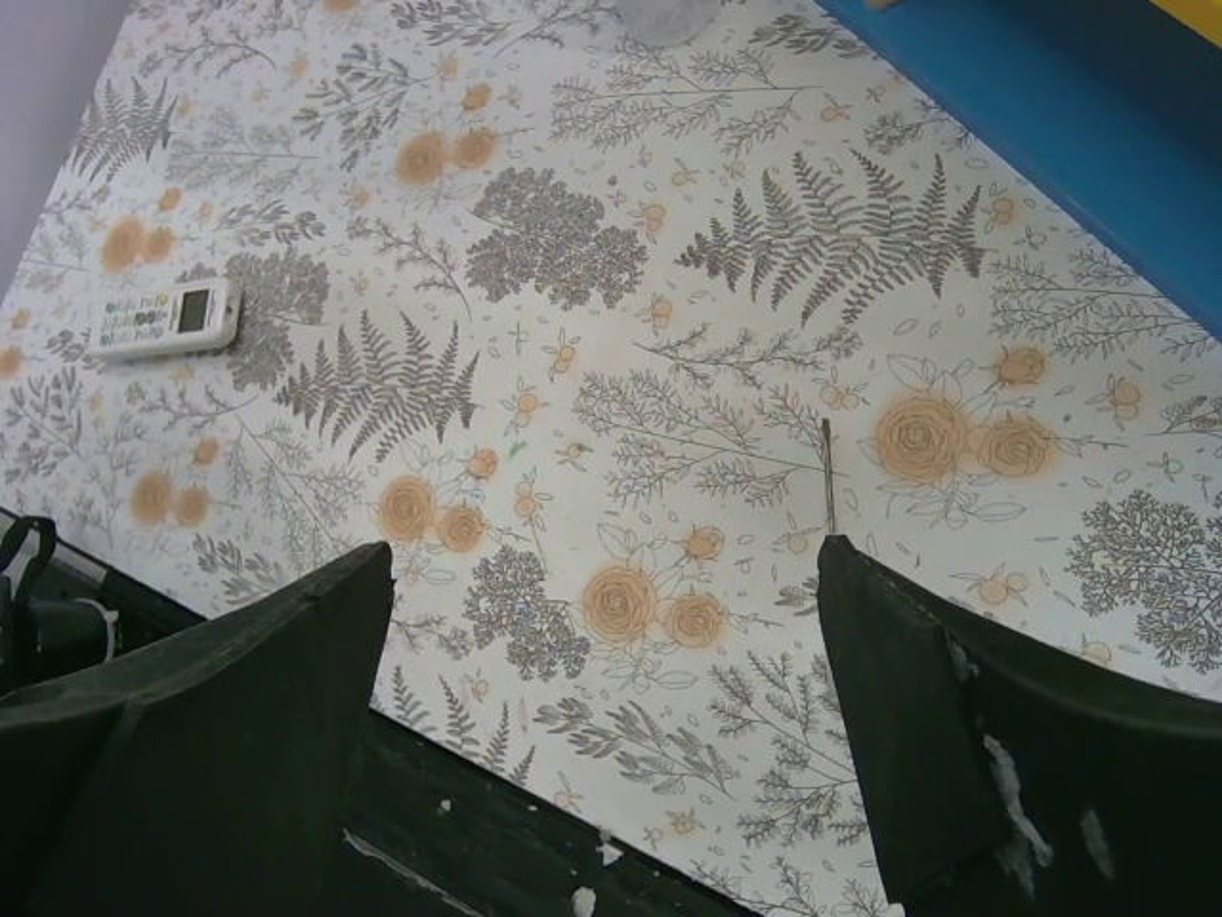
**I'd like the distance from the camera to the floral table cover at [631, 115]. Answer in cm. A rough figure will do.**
45 centimetres

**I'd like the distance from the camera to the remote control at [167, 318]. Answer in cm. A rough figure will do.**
52 centimetres

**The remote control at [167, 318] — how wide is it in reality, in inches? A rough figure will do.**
2 inches

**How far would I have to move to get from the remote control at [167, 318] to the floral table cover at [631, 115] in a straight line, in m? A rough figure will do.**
0.35 metres

